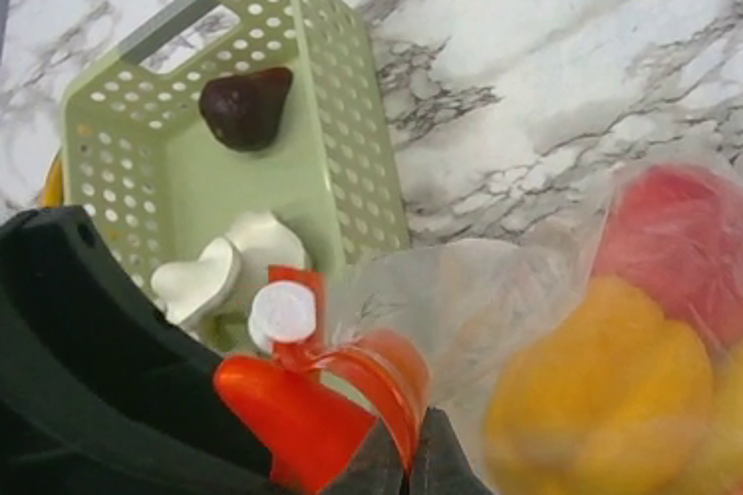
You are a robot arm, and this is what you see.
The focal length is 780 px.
1. How far would I have to move to get from the yellow pepper at pixel 598,410 to the red apple at pixel 688,235 in a straight line? Measure in cm. Round it. Leave out the unit.
9
2. I'm about to grab the dark fruit at pixel 241,106. How wide is it? Measure in cm. Round it. Leave out the unit.
5
3. Which of the two, the yellow pepper at pixel 598,410 or the red apple at pixel 688,235, is further from the camera?
red apple
